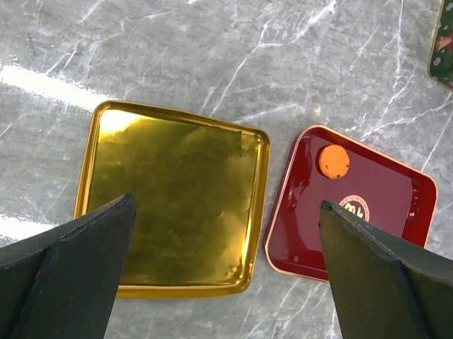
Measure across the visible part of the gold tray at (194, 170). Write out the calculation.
Physical span ≈ 18.0 cm
Edge pixels: (154, 296), (185, 112)
Span in pixels = √((185 − 154)² + (296 − 112)²) = 187 px
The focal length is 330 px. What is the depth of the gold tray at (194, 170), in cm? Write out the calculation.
Depth = focal length × physical span / span in pixels = 330 × 18.0 / 187 = 31.8 cm
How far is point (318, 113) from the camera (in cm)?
39.2
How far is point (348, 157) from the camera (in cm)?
40.0
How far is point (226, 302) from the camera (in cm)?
35.4
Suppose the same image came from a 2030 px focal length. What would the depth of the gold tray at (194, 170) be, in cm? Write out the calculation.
Depth = focal length × physical span / span in pixels = 2030 × 18.0 / 187 = 195.4 cm
